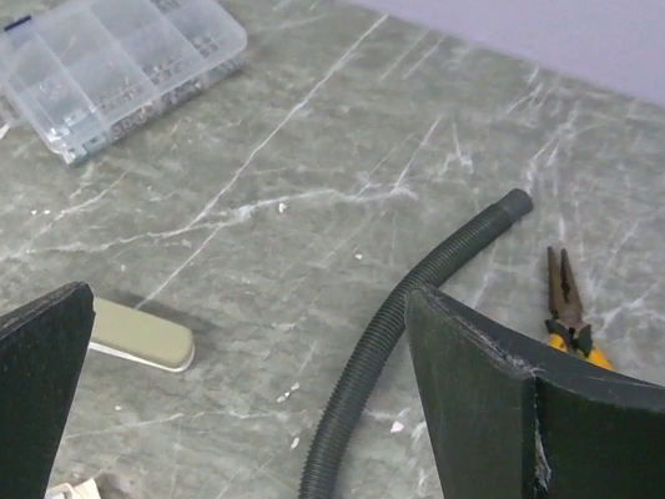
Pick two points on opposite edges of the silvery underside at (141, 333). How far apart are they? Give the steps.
Real span: about 3.5 cm
Endpoints: (133, 361), (148, 313)
Span in the image = sqrt((148 - 133)^2 + (361 - 313)^2) = 50 px
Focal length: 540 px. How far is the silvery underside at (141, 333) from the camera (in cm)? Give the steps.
Depth = focal length * real span / span in the image = 540 * 3.5 / 50 = 37.8 cm
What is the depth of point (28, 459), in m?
0.110
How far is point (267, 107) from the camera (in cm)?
50.9
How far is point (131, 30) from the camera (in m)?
0.489
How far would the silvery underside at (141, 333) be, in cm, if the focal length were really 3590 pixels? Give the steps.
Depth = focal length * real span / span in the image = 3590 * 3.5 / 50 = 251.3 cm
